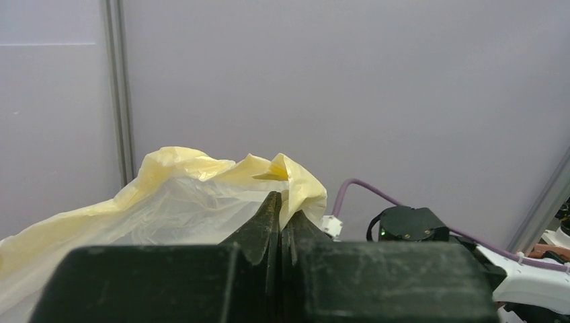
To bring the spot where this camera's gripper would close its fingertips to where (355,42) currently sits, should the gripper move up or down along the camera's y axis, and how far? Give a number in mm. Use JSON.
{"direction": "up", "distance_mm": 263}

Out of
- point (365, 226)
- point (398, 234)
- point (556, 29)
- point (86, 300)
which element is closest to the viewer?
point (86, 300)

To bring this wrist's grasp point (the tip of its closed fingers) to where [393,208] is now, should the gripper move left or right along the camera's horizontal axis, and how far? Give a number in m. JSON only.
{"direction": "right", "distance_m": 0.128}

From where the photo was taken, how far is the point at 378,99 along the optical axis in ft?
2.048

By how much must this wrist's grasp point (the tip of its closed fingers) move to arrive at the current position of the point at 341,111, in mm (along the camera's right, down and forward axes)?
(128, -134, 499)

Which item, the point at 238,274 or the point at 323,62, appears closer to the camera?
the point at 238,274

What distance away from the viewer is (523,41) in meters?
0.539

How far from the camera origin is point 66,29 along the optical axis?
0.549 metres

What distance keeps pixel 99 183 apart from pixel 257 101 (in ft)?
1.480

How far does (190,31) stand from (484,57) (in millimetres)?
603

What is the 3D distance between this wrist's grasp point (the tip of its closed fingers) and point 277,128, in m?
0.550

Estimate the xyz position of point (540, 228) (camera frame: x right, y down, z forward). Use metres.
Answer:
(0.585, 0.149, 0.656)

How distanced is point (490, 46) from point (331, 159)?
0.386 m

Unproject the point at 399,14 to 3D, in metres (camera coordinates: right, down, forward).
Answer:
(0.221, -0.286, 0.554)

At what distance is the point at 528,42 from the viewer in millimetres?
538

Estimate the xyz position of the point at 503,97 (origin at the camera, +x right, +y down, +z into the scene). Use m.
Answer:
(0.442, -0.132, 0.581)

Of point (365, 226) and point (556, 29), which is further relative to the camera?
point (365, 226)

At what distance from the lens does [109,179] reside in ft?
2.489

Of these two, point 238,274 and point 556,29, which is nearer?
point 238,274

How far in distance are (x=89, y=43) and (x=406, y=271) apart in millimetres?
760

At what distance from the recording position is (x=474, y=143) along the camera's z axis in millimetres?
625

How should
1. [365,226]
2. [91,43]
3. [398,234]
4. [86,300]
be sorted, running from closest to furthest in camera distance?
[86,300]
[398,234]
[91,43]
[365,226]

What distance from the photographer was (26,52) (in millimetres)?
492

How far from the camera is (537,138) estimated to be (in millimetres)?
600

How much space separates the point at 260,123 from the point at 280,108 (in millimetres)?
63

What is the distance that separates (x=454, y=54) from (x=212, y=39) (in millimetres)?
499

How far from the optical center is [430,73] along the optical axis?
1.920 ft
